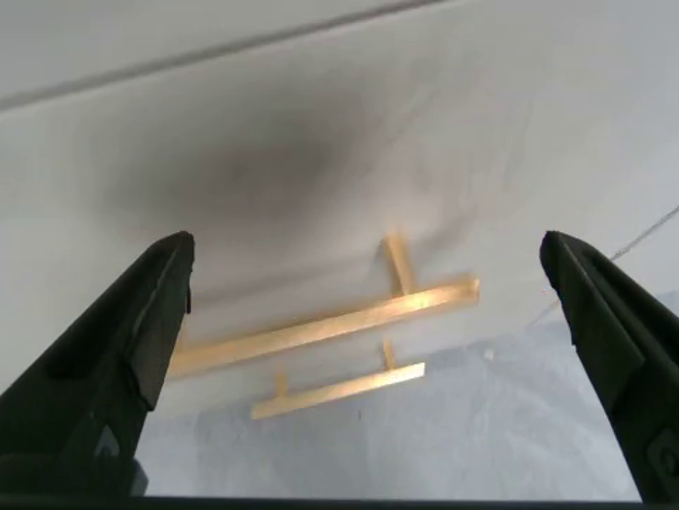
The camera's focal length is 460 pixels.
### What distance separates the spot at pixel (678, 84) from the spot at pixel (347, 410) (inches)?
20.1 in

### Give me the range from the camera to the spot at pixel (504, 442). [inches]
22.0 in

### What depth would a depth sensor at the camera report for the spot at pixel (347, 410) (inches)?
23.4 in

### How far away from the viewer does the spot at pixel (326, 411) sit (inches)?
23.4 in

